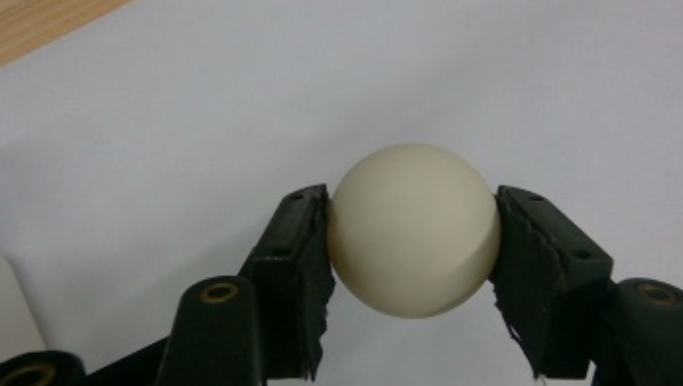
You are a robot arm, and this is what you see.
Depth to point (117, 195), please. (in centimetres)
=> around 21.5 centimetres
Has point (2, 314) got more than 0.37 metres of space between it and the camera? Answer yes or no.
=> no
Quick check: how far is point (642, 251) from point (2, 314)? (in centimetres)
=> around 27.4 centimetres
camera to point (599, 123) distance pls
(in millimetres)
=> around 212 millimetres
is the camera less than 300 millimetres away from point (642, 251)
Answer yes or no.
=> yes
